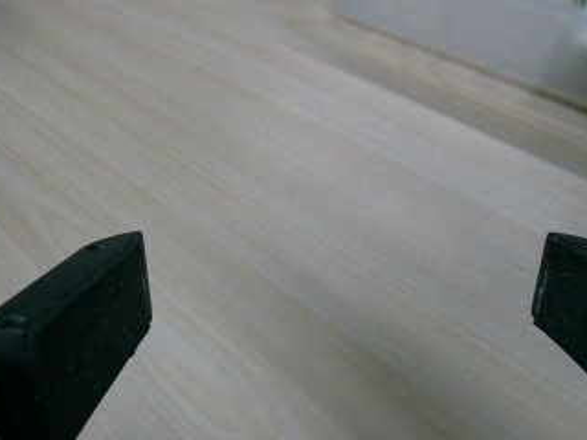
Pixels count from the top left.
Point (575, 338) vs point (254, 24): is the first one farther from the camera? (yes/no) no
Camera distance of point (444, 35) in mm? 197
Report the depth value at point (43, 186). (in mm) 242
